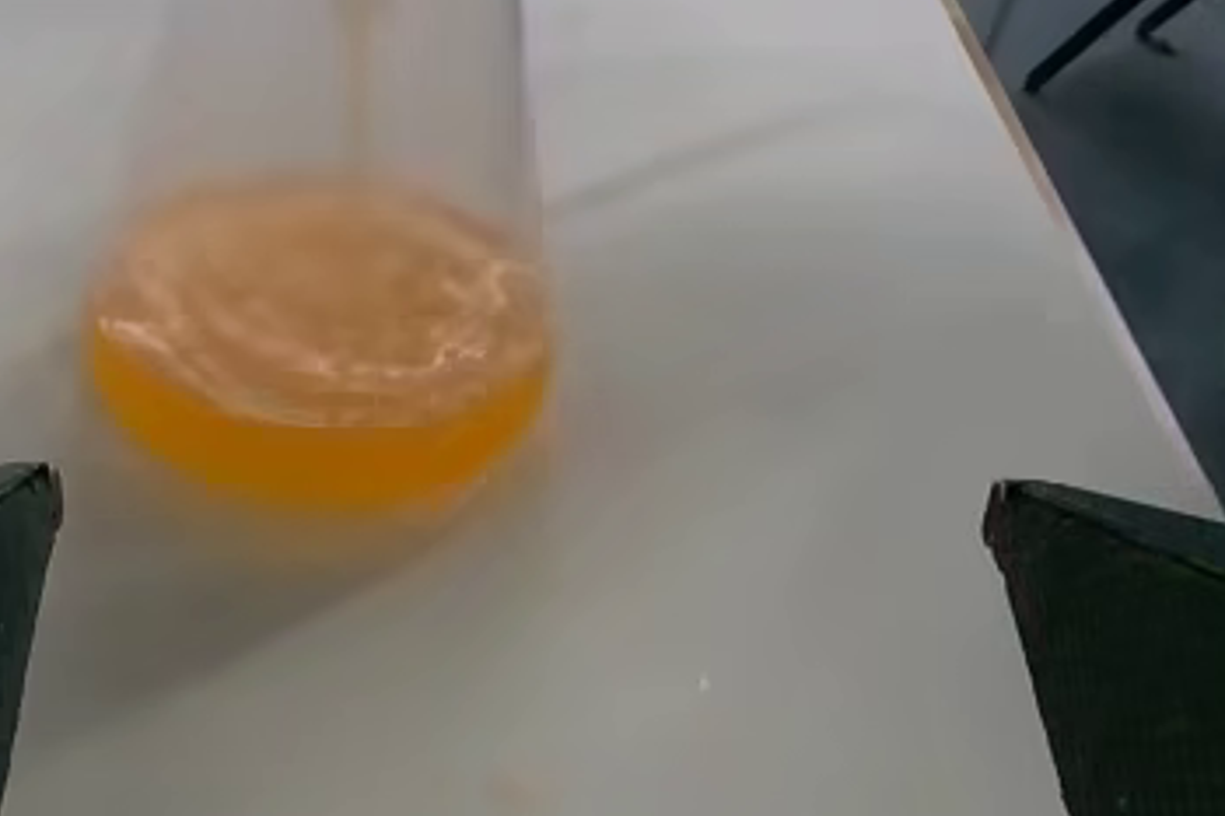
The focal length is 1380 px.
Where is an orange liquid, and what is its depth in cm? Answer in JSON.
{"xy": [316, 341], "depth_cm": 23.8}
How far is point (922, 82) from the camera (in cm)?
40.1
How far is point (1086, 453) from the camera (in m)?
0.271
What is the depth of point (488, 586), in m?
0.220
